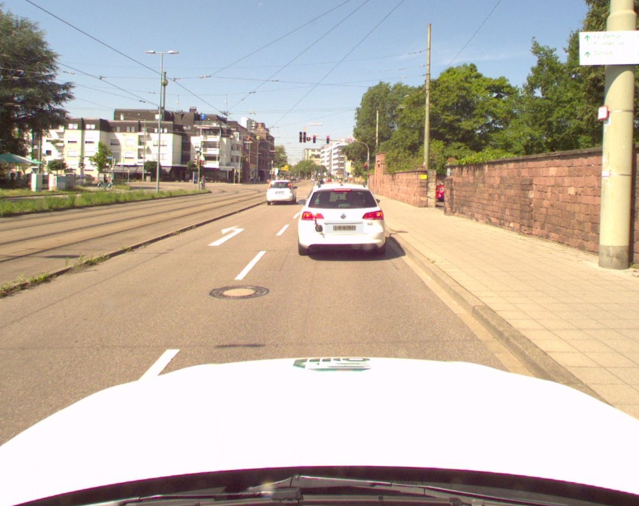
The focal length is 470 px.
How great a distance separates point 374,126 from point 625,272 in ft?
186

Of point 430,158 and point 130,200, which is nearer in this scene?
point 130,200

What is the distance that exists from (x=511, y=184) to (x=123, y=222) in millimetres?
12571

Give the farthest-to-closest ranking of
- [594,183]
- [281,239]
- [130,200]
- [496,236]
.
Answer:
1. [130,200]
2. [281,239]
3. [496,236]
4. [594,183]

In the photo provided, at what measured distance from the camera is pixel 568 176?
31.1ft

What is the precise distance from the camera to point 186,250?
1049 cm

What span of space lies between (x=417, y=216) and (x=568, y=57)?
10441 mm

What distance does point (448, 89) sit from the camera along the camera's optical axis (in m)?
44.5

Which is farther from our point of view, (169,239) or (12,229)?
(12,229)

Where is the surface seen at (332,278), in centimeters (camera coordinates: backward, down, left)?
(-746, 35, -20)

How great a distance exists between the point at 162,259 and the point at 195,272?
165 cm

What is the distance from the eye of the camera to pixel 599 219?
25.9 feet

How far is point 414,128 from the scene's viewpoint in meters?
51.1

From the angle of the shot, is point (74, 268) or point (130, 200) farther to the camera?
point (130, 200)

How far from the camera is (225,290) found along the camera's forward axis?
22.9ft

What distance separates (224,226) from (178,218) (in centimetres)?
304

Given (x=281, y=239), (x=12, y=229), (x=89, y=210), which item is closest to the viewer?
(x=281, y=239)

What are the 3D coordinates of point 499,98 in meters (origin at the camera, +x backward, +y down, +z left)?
(-50.05, -16.87, -19.90)

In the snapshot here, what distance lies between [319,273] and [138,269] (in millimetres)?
3159

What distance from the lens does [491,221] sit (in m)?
14.4

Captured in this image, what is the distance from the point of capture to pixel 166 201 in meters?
29.7

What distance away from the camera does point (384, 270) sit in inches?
323

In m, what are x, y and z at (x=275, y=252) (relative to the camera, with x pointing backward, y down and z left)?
(-10.07, -0.04, 0.92)
